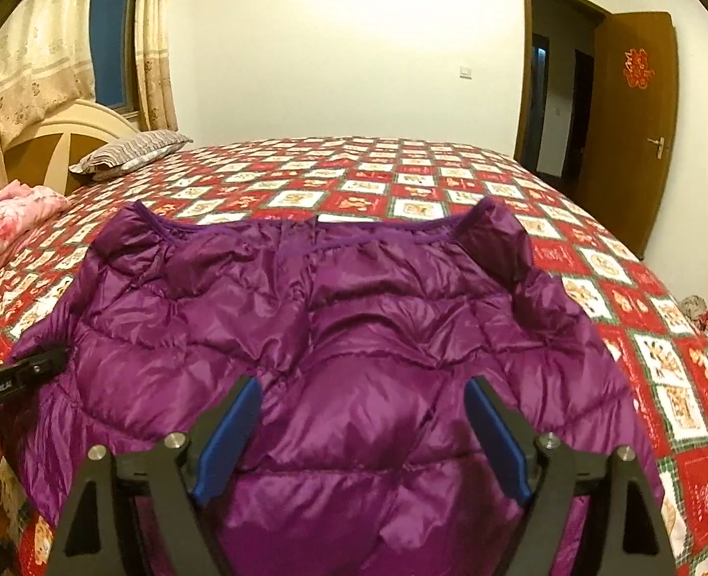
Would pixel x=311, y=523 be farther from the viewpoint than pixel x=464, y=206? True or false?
False.
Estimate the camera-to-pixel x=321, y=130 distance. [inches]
Around 71.9 inches.
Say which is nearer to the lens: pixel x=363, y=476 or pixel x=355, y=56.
Pixel x=363, y=476.
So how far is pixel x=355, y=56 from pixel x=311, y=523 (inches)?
Around 83.6 inches.
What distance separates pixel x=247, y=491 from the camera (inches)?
Around 3.8 inches.
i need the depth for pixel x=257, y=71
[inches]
Around 62.1 inches.
